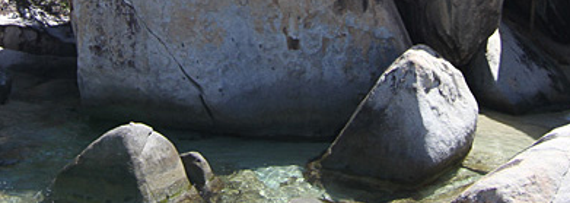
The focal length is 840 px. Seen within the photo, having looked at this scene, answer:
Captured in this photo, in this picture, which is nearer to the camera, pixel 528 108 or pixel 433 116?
pixel 433 116

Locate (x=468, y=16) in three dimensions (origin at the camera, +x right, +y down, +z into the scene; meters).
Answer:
(1.55, -0.71, 7.19)

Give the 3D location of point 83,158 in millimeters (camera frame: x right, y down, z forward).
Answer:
(-1261, 356, 5179)

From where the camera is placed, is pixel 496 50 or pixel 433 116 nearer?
pixel 433 116

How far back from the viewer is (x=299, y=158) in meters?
6.18

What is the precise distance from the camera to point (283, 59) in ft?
22.5

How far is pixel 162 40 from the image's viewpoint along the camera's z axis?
265 inches

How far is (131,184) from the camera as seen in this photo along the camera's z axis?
502 centimetres

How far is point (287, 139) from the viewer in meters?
6.73

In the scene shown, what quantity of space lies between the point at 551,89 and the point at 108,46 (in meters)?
3.94

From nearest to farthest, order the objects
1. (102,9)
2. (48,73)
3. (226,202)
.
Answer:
1. (226,202)
2. (102,9)
3. (48,73)

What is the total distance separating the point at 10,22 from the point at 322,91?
4372 mm

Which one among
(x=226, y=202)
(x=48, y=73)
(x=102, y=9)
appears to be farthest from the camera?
(x=48, y=73)

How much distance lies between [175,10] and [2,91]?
1660 millimetres

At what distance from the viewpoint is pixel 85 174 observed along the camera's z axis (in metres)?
5.13

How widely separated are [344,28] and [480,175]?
1852mm

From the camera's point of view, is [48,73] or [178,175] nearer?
[178,175]

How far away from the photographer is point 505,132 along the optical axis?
6.73m

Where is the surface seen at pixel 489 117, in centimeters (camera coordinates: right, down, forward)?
(171, 14, 714)

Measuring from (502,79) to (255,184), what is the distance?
2941 mm

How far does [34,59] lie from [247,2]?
9.96 feet

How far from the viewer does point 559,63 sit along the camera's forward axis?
873cm

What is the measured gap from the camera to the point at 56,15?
31.9 ft
